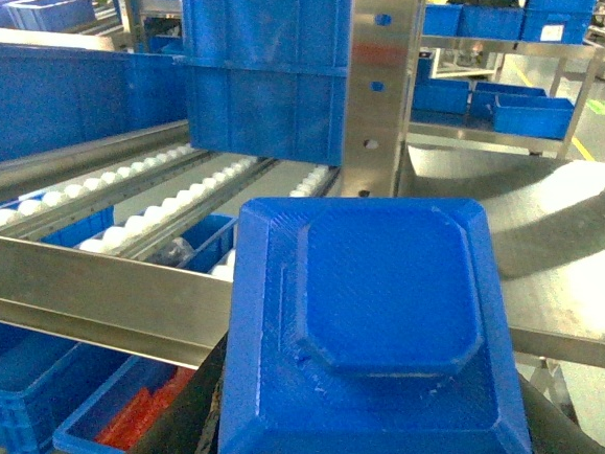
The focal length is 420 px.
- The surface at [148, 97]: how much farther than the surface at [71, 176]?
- approx. 217 millimeters
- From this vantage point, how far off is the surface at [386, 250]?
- approx. 64 millimeters
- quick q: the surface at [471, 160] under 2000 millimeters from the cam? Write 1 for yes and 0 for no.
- 1
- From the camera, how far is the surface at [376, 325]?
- approx. 58 millimeters
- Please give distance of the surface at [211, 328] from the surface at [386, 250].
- approx. 314 millimeters
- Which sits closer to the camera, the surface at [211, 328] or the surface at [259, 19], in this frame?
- the surface at [211, 328]
